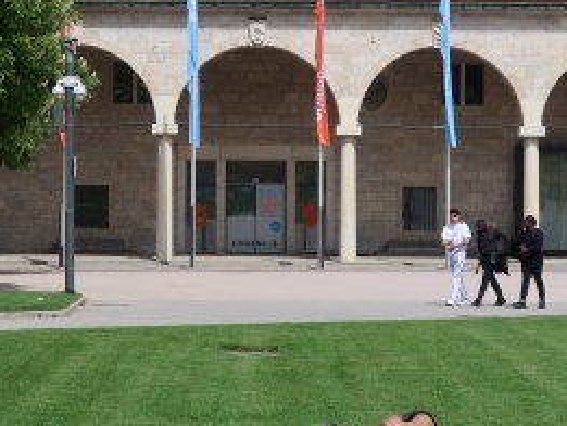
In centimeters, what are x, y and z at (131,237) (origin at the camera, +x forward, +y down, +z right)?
(5767, 72, -437)

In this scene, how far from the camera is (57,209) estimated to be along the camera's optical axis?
5676cm

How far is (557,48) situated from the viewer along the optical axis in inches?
2092

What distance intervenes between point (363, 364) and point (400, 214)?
113ft

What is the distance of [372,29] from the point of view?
52834 millimetres

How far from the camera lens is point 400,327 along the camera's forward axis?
94.6ft

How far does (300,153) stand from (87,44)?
7694mm

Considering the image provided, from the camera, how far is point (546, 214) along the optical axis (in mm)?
57975

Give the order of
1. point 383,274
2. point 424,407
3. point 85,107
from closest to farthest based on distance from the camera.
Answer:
point 424,407 < point 383,274 < point 85,107

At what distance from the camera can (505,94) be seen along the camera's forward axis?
57.3 meters

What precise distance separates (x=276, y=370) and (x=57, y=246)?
34.6 meters

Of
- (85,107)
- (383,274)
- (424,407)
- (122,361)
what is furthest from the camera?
(85,107)

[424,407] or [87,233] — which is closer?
[424,407]

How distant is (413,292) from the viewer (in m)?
39.7

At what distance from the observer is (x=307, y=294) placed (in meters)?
38.6

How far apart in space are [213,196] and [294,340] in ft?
103

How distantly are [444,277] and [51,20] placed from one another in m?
11.5

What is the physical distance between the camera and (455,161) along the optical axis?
57.3m

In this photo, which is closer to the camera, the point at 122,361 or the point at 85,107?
the point at 122,361

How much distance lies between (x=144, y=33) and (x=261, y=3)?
3.21 metres

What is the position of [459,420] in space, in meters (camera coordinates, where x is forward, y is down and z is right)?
(18.43, 1.89, 1.60)

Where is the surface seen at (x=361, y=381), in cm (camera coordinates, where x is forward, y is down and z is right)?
(2151, 179, 83)

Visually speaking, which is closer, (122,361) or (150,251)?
(122,361)
